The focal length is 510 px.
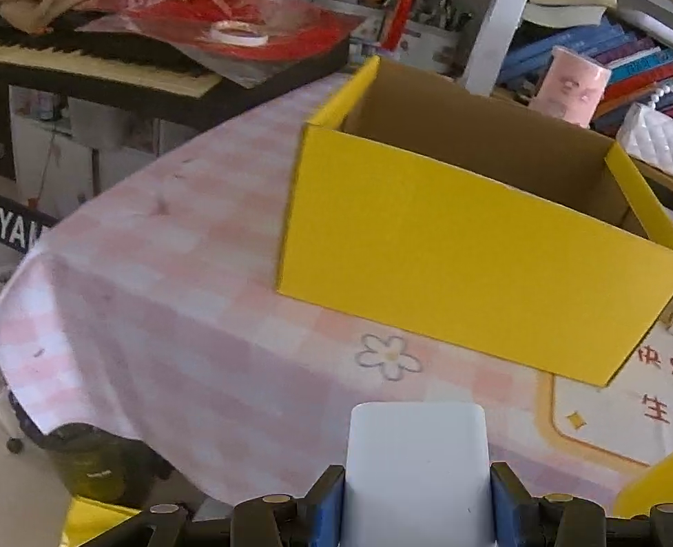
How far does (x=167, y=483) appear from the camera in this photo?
2.916 ft

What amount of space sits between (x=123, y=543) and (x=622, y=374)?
0.363 metres

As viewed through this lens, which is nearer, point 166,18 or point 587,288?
point 587,288

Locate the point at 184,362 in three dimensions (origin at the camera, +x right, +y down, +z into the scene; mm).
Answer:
(-101, 55, 323)

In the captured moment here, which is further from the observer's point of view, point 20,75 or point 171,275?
point 20,75

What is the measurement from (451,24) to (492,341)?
74.7 centimetres

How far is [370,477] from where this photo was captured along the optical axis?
12.6 cm

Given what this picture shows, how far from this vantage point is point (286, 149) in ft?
1.667

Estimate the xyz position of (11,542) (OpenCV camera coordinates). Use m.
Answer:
(-0.676, 0.483, 0.768)

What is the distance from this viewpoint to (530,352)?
12.41 inches

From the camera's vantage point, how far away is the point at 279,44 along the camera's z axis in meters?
0.643

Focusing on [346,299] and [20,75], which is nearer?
[346,299]

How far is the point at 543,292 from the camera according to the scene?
11.35 inches

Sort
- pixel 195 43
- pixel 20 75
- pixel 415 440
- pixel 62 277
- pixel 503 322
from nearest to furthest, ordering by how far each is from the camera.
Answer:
1. pixel 415 440
2. pixel 503 322
3. pixel 62 277
4. pixel 195 43
5. pixel 20 75

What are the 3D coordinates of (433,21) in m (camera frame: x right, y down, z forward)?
(0.158, -0.471, 0.857)

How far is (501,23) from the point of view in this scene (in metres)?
0.664

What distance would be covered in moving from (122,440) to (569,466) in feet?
2.263

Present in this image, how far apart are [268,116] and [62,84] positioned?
327 millimetres

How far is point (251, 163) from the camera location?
46.9 cm

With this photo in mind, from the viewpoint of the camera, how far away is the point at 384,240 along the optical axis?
0.968 ft

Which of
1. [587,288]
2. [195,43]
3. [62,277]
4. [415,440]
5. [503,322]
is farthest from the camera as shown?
[195,43]

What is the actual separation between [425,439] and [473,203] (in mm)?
168

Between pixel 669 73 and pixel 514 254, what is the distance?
651mm
